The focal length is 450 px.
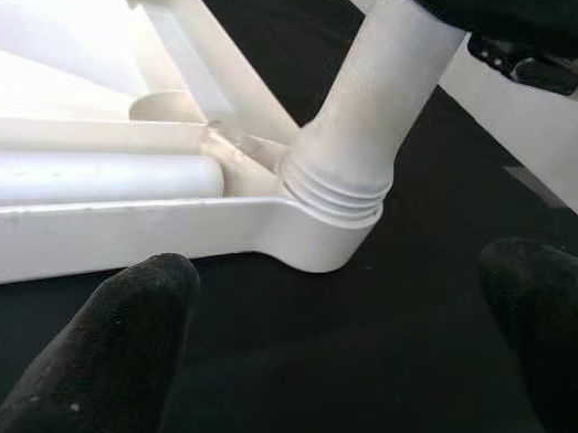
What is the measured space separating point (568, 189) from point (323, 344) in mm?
311

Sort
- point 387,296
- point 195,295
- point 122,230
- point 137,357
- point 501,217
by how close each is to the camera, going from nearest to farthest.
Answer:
point 137,357 < point 195,295 < point 122,230 < point 387,296 < point 501,217

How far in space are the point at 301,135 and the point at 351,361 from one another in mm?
99

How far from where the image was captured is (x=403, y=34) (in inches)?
6.03

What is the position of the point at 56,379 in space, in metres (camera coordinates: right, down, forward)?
(-0.031, 0.022, 0.062)

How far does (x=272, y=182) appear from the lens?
199 millimetres

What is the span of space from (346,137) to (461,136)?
0.29 m

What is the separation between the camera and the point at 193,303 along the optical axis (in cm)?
9.4

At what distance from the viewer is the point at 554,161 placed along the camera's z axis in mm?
395

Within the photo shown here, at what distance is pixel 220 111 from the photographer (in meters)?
0.29

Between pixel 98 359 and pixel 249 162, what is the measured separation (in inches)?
5.67

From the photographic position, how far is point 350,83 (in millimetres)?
171

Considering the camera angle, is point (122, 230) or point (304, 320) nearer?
point (122, 230)

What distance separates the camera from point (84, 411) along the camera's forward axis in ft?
0.20

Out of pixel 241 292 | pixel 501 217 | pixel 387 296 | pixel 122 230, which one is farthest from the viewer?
pixel 501 217

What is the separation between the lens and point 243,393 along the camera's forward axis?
16.3 cm

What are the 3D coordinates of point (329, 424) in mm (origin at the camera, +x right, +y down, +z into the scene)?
(15, 77, 166)

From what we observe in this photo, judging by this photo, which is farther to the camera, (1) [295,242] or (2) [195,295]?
(1) [295,242]

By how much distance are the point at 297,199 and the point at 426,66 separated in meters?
0.07

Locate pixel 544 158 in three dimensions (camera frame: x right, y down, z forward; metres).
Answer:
(0.234, -0.053, 0.403)

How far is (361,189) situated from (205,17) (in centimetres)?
20.6

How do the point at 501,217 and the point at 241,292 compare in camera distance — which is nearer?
the point at 241,292

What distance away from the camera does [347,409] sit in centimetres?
17.4
